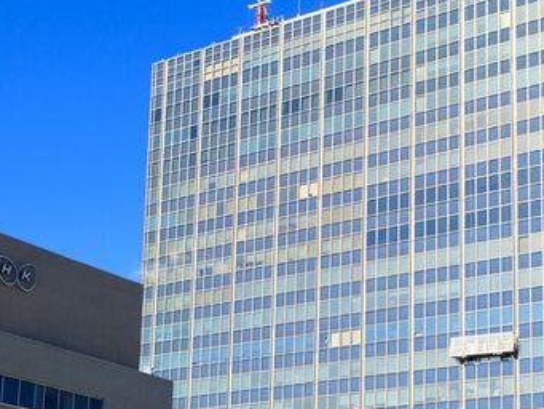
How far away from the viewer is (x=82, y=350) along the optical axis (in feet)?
232

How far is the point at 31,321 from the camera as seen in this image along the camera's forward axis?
2675 inches

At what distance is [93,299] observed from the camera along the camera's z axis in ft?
236

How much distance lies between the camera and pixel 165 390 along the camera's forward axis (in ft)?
240

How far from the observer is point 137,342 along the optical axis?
244 ft

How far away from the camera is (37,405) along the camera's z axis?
6592cm

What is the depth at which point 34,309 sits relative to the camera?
68.3 m

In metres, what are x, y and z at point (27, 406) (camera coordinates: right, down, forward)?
(-11.47, 9.49, 65.31)

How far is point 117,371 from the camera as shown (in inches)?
2782

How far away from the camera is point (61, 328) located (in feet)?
229
